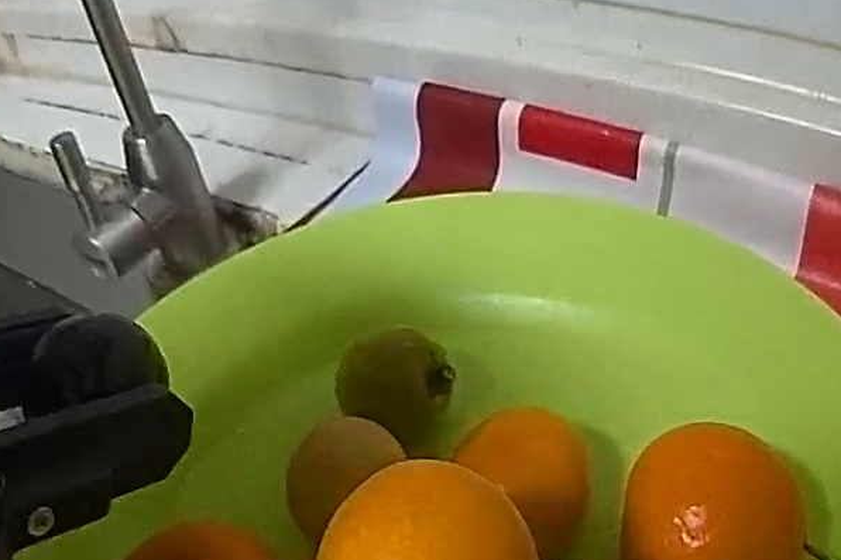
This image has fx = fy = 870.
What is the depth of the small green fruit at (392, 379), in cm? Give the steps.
Actual span ≈ 2.7 cm
Edge pixels: (346, 352), (446, 410)
Apparent span = √((446 - 346)² + (410 - 352)²) = 116 px
Distance = focal length × actual span / apparent span = 870 × 2.7 / 116 = 20.2 cm
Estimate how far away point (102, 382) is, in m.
0.152
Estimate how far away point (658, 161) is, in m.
0.251
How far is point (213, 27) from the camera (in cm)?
34.2
